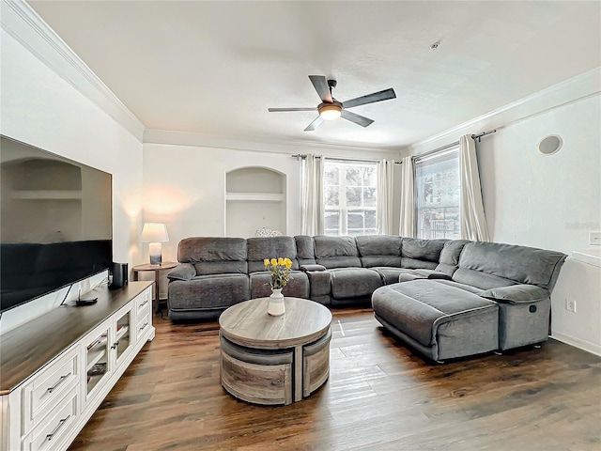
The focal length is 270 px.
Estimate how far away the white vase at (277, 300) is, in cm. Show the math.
Opposite edges: (276, 288), (276, 316)
Physical span ≈ 24.5 cm
Span in pixels = 316 − 288 = 28 px
Depth = focal length × physical span / span in pixels = 270 × 24.5 / 28 = 236.2 cm
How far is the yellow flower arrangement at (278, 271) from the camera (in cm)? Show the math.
Opposite edges: (278, 257), (278, 289)
Physical span ≈ 28.0 cm
Span in pixels = 289 − 257 = 32 px
Depth = focal length × physical span / span in pixels = 270 × 28.0 / 32 = 236.2 cm
